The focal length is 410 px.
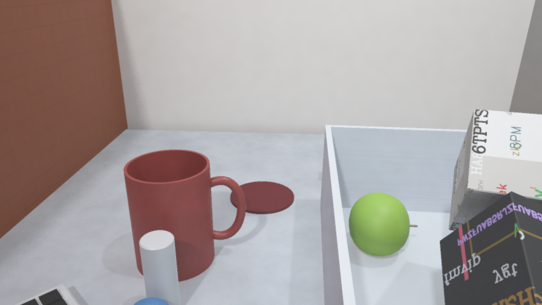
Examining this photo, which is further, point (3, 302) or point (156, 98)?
point (156, 98)

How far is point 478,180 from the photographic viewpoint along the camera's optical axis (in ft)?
0.93

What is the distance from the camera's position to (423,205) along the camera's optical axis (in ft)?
1.83

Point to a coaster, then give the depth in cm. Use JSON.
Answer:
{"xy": [265, 197], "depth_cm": 59.4}

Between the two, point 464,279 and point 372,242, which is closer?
point 464,279

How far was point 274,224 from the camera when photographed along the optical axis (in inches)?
21.08

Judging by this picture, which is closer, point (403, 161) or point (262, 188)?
point (403, 161)

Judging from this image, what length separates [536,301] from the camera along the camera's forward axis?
21.2cm

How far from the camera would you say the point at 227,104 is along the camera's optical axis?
852 millimetres

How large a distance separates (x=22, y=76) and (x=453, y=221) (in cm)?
53.4

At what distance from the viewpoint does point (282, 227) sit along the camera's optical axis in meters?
0.53

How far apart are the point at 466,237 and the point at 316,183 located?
36.9 cm

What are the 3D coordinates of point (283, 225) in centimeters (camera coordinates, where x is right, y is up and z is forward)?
(1.6, -9.4, 53.4)

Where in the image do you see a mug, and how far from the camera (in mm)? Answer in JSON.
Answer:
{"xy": [178, 206], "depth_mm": 400}

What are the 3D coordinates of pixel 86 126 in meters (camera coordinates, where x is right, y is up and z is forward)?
(-0.314, 0.045, 0.706)

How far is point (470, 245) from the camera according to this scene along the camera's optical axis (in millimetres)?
276

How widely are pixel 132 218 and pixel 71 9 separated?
40.7 cm

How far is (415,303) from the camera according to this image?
1.319 feet

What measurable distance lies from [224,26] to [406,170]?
0.45 meters
